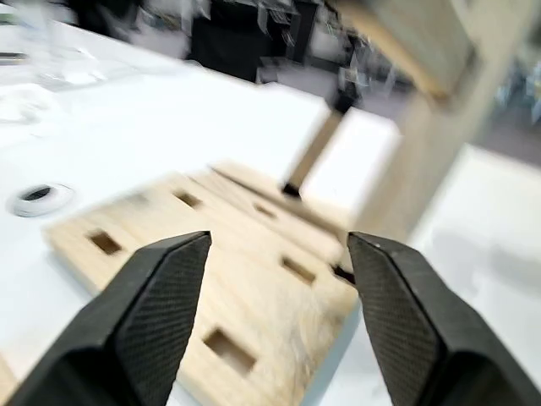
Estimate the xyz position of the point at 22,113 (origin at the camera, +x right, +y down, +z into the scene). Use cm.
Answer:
(-40.5, -17.2, 40.3)

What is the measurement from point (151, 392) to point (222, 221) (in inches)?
7.45

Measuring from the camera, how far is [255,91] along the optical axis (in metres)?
0.653

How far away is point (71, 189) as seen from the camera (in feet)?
0.938

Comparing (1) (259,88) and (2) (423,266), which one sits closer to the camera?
(2) (423,266)

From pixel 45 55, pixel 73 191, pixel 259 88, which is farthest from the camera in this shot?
pixel 259 88

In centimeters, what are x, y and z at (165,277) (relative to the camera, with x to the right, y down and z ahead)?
(-2.8, 1.4, 6.5)

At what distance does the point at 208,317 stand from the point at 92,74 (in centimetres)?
68.3

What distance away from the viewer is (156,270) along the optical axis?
0.209 feet

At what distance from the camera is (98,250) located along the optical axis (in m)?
0.195

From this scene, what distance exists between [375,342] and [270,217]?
7.56 inches

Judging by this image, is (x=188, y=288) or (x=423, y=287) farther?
(x=188, y=288)

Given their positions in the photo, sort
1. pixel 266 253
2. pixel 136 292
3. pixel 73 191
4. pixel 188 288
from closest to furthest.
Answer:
pixel 136 292 → pixel 188 288 → pixel 266 253 → pixel 73 191

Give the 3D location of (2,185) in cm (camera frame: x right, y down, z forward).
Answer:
(-30.0, -3.9, 27.7)

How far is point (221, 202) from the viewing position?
0.266 m

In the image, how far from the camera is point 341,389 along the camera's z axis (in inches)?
6.44

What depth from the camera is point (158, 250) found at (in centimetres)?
7.1

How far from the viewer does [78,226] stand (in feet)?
0.695

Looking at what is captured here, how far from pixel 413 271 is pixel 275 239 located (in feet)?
0.563

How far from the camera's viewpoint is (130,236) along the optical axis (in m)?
0.212

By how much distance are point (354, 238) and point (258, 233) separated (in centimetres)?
14.9

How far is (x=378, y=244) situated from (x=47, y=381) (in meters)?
0.081

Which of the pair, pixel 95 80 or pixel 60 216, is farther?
pixel 95 80
